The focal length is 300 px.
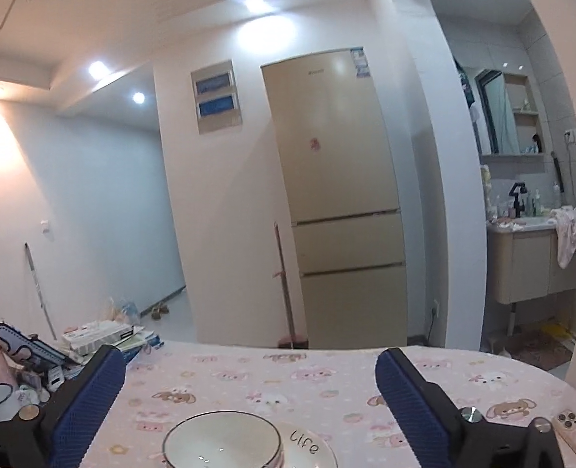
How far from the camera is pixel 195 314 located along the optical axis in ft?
7.031

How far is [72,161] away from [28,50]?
4.331 ft

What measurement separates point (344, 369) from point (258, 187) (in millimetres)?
1552

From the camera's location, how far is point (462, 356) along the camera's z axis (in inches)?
20.00

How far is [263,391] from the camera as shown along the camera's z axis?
0.508m

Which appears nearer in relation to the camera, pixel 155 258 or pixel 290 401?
pixel 290 401

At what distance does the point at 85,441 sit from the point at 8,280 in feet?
8.575

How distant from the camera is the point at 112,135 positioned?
3034 millimetres

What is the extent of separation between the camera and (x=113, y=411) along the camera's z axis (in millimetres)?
434

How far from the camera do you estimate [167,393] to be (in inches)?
20.17

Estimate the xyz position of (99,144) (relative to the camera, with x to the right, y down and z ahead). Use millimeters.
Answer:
(-2064, -1060, 2810)

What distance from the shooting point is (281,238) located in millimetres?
1726

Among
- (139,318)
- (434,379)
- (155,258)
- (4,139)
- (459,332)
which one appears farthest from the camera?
(155,258)

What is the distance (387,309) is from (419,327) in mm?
701

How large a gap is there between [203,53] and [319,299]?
1.898m

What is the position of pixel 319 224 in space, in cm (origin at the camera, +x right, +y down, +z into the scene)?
(14.8, -4.6, 142.4)

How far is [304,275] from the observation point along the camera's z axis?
4.816 ft

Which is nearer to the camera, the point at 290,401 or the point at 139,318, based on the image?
the point at 290,401

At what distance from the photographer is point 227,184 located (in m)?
2.000

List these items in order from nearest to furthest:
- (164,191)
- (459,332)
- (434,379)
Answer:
(434,379), (459,332), (164,191)

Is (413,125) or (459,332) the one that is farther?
(413,125)

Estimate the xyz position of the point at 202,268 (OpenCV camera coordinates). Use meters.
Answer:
(-0.610, 0.246, 2.100)

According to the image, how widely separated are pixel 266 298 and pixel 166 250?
240.2cm
